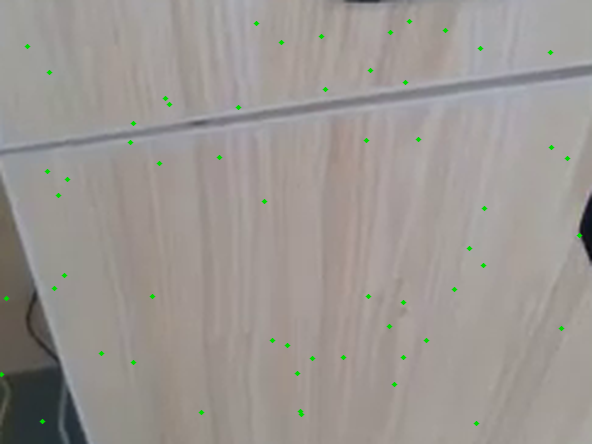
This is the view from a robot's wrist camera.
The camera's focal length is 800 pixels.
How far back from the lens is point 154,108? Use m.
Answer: Roughly 0.377m
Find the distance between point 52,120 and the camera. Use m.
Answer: Roughly 0.366m
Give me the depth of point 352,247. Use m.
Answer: Roughly 0.485m
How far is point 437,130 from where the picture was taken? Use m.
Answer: Roughly 0.438m
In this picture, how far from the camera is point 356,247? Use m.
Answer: Roughly 0.485m
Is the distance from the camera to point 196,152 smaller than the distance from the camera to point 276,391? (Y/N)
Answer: Y
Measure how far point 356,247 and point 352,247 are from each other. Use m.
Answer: Roughly 0.003m
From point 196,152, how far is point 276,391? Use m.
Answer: Roughly 0.234m
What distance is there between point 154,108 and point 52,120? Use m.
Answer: Roughly 0.048m
